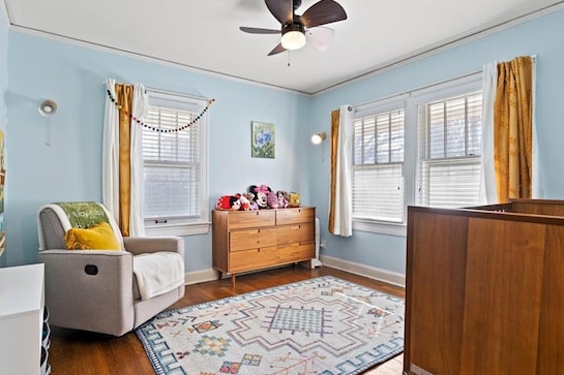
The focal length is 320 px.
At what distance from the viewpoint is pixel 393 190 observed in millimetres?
3719

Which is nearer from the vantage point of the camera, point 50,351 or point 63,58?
point 50,351

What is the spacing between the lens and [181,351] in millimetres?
2022

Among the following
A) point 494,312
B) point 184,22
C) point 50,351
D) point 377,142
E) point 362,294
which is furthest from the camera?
point 377,142

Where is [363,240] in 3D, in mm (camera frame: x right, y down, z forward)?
(1012, 660, 3960)

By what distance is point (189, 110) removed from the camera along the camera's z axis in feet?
11.9

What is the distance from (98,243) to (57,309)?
50 cm

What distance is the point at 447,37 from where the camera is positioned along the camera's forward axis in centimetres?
304

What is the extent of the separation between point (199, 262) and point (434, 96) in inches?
123

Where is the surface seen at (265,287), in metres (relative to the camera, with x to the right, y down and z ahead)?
(-0.18, 1.09, 3.39)

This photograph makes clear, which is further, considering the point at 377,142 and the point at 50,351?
the point at 377,142

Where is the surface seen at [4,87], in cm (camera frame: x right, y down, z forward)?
(-229, -83, 254)

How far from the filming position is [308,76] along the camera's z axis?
4.02 m

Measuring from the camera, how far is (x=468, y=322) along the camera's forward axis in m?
1.37

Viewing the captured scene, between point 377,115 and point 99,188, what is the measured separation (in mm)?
3163

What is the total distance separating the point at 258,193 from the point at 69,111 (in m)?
2.13

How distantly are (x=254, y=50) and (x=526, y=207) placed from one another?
2.64 metres

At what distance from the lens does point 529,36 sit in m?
2.69

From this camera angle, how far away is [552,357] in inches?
44.0

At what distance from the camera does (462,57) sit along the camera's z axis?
10.2 ft

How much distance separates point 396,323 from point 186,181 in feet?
8.43

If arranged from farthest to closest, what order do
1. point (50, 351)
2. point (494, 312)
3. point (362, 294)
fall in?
point (362, 294) → point (50, 351) → point (494, 312)

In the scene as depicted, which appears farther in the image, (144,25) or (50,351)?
(144,25)
